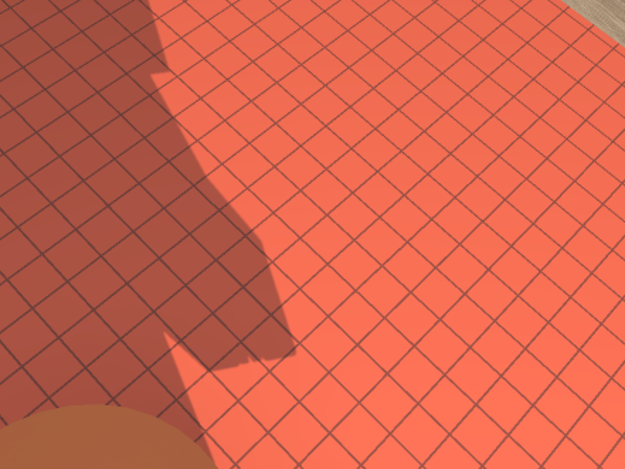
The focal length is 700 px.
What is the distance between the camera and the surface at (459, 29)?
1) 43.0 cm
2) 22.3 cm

2

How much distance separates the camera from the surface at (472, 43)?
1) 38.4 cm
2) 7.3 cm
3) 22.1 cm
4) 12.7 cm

3

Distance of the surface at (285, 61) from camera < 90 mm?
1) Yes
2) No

2

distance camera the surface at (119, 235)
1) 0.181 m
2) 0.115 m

1

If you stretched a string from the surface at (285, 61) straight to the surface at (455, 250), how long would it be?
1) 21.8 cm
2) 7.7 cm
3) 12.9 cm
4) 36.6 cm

2

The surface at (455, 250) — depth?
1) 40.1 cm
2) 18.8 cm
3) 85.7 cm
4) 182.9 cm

2

